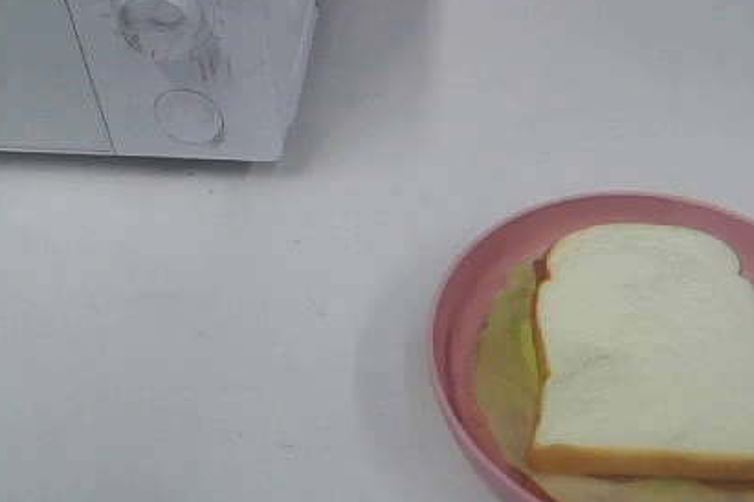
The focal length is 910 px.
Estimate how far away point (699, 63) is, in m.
0.626
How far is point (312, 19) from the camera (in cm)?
59.4
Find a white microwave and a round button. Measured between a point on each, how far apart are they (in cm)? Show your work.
White microwave: at (90, 43), depth ≈ 46.1 cm
Round button: at (188, 116), depth ≈ 49.5 cm
Difference in the image plane ≈ 4.8 cm
Depth difference = 49.5 - 46.1 = 3.4 cm
Straight-line distance = sqrt(difference in the image plane^2 + depth difference^2) = sqrt(4.8^2 + 3.4^2) = 5.9 cm
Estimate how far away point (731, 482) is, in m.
0.383
